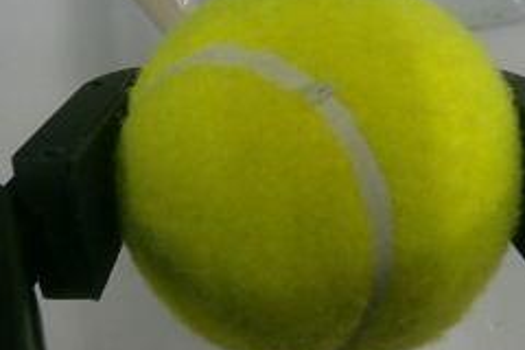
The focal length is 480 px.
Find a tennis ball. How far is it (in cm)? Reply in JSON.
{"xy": [318, 165], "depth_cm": 6.5}
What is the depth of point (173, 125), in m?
0.07
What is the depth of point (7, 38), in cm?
24.6
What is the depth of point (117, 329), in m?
0.22
